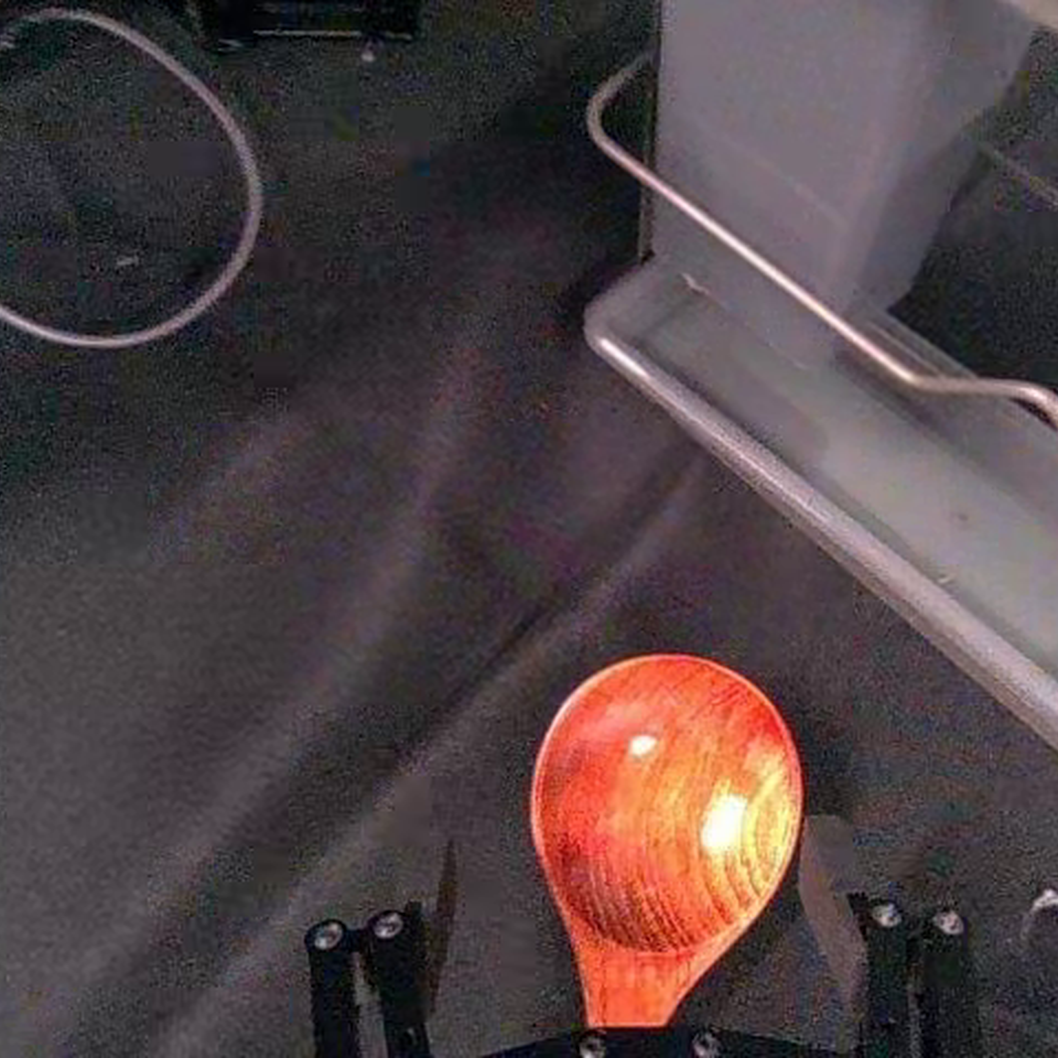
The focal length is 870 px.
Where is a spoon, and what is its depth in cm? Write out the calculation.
Pixel: (666, 783)
Opposite edges: (626, 663), (713, 961)
Apparent span = √((713 − 626)² + (961 − 663)²) = 310 px
Actual span ≈ 6.7 cm
Distance from the camera = focal length × actual span / apparent span = 870 × 6.7 / 310 = 18.8 cm
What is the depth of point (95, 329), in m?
0.277
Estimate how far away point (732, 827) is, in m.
0.192
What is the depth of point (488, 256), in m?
0.288
